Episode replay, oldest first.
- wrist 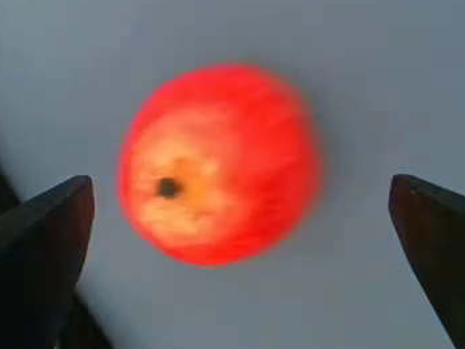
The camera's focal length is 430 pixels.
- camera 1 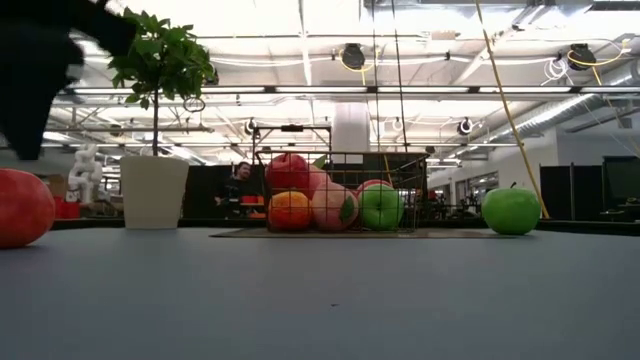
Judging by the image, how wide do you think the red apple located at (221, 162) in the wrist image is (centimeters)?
I'd estimate 7.7 centimetres.
